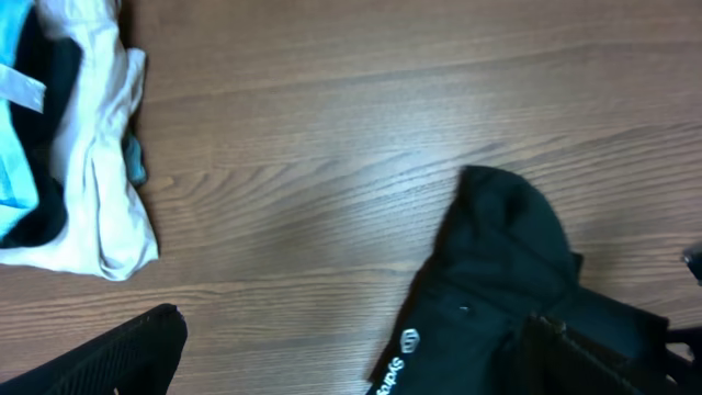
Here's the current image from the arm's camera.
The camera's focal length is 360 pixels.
Euclidean distance to the gripper's fingertips: which is larger, that of the black garment at pixel <47, 59> or that of the light blue printed garment at pixel <18, 188>? Name the object. The black garment.
Which horizontal direction should the fabric at pixel <103, 246> be moved so that it is in the centre of the image, not off to one side? Right.
The fabric at pixel <103, 246> stays where it is. Does the black garment at pixel <47, 59> need to move up or down in the image to get there? Down.
